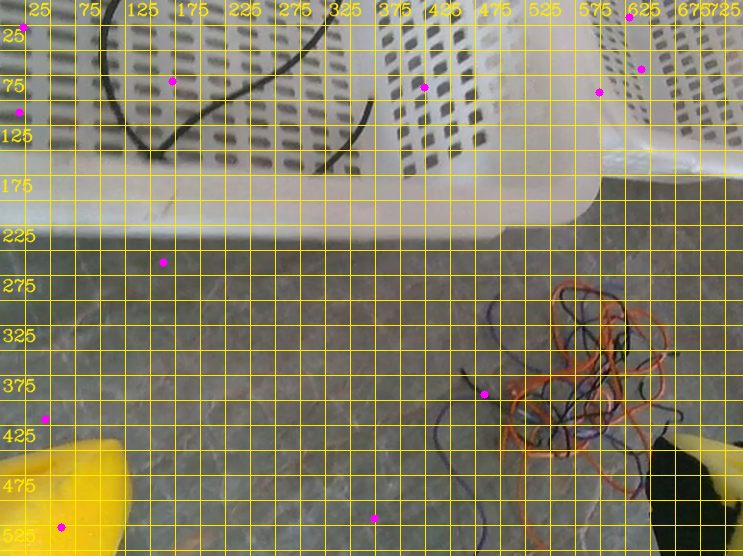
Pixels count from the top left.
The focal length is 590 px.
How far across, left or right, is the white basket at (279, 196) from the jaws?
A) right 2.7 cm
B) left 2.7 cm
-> B) left 2.7 cm
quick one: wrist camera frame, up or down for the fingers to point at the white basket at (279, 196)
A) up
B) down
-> A) up
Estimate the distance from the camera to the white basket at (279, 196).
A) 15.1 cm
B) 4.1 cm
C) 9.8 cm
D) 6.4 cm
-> A) 15.1 cm
